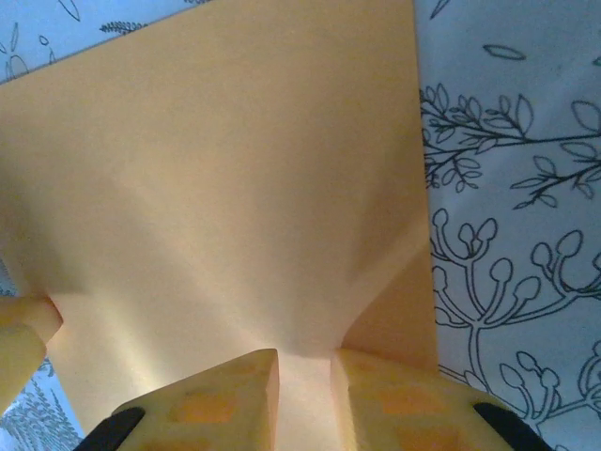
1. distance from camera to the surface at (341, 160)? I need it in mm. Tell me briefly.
72 millimeters, roughly.
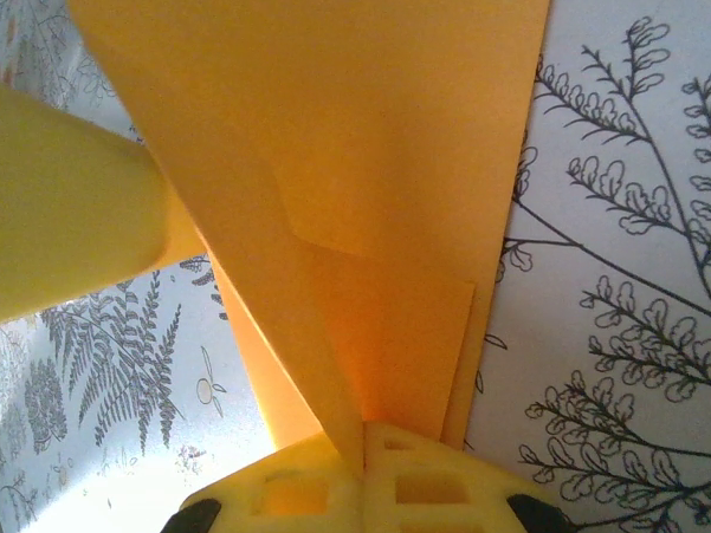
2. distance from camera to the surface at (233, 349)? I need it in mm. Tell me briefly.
133 millimeters, roughly.
